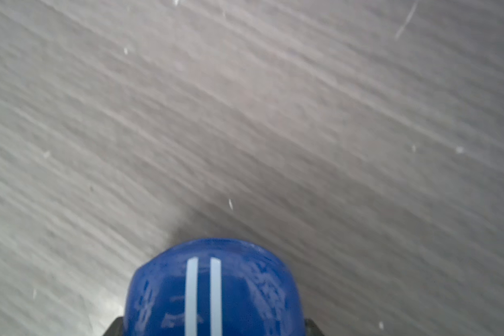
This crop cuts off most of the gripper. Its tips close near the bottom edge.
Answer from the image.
**Question:** What distance separates the blue shaver located at (213, 332) from the camera? A rough figure will do. Spell it out.
**Answer:** Seventy-one millimetres.

**Question:** Find the left/right offset of the blue shaver located at (213, 332) relative to the tips of the gripper. A rough figure will do. Spell it out.
**Answer:** Left by four millimetres.

